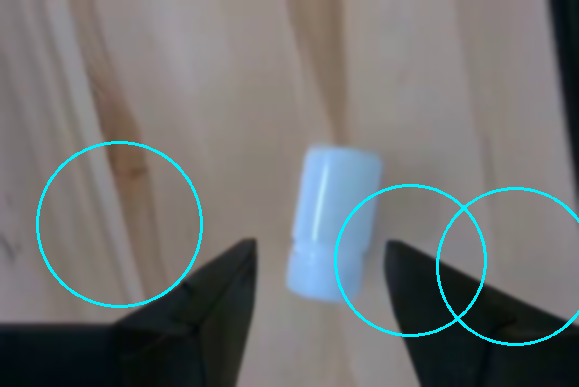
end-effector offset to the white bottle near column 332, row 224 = 3 mm right, 4 mm up, 17 mm forward
